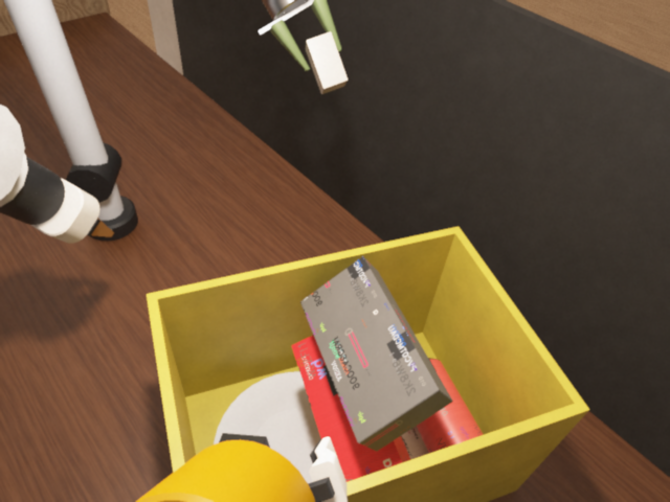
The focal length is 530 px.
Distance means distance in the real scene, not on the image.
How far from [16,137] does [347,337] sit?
0.361 m

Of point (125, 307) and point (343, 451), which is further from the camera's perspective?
point (125, 307)

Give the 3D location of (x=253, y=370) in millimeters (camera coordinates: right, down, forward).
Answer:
(-112, 165, 730)

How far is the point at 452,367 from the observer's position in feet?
2.442

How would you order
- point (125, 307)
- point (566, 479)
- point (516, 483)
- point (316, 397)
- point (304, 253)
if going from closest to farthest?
1. point (316, 397)
2. point (516, 483)
3. point (566, 479)
4. point (125, 307)
5. point (304, 253)

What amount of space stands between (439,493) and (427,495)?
0.017 meters

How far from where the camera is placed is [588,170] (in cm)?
82.1

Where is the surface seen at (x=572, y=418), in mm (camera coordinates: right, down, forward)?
(228, 161, 509)

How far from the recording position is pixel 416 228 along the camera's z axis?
1.211m

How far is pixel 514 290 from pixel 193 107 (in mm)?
805

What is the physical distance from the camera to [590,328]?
37.61 inches

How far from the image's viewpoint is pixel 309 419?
0.705m

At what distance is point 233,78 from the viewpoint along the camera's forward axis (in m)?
1.550

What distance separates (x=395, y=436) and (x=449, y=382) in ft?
0.537

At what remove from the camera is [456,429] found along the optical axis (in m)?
0.602

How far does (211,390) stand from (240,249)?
270 millimetres

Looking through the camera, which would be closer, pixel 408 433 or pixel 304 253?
pixel 408 433

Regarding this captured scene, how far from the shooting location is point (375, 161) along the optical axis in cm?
121.6

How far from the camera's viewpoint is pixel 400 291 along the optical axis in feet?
2.339

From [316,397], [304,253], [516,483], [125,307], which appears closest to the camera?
[316,397]

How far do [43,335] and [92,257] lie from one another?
6.14 inches

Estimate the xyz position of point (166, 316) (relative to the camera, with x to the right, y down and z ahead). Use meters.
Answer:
(-0.186, 0.072, 0.586)
